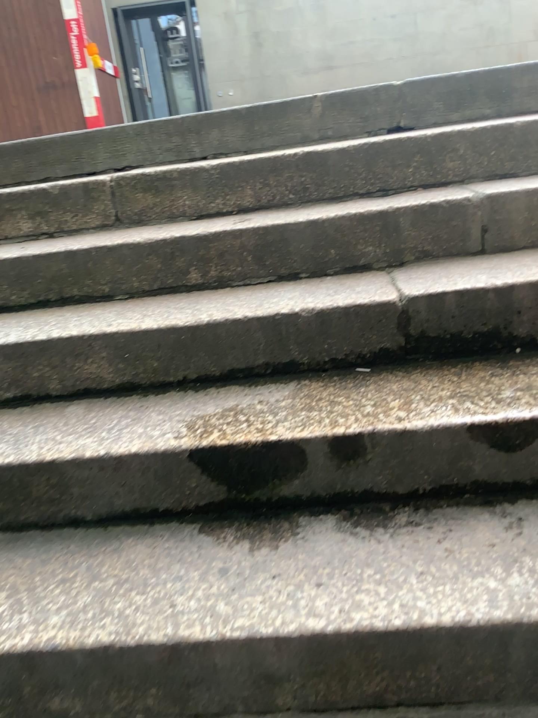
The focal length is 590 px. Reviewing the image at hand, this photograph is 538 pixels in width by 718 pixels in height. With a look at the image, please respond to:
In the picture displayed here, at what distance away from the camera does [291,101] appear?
2158 millimetres

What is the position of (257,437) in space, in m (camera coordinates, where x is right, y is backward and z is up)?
(-0.02, -1.22, -0.18)

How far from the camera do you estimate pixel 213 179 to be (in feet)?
6.40

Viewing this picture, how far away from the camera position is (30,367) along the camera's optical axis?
5.12 feet

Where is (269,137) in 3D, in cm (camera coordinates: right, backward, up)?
(0, -217, 78)

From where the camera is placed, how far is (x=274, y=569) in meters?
1.08

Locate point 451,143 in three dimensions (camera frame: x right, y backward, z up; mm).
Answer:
(577, -1866, 654)

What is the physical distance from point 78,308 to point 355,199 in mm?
919

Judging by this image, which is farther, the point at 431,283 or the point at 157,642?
the point at 431,283

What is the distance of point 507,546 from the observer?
41.6 inches

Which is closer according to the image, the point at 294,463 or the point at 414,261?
the point at 294,463

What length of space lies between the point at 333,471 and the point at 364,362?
35 centimetres

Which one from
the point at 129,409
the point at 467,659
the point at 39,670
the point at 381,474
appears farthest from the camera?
the point at 129,409

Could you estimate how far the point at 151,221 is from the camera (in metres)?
1.98

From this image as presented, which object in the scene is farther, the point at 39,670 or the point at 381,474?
the point at 381,474

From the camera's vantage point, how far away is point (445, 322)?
1438 mm

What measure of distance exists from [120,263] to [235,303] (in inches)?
16.4

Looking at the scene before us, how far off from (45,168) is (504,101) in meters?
1.68

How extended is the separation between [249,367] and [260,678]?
2.43ft

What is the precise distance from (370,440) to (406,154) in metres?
1.09

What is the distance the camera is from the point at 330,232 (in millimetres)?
1689

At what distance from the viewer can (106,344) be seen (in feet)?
4.97

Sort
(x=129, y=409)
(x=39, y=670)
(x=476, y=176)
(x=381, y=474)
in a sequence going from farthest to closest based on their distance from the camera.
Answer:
1. (x=476, y=176)
2. (x=129, y=409)
3. (x=381, y=474)
4. (x=39, y=670)
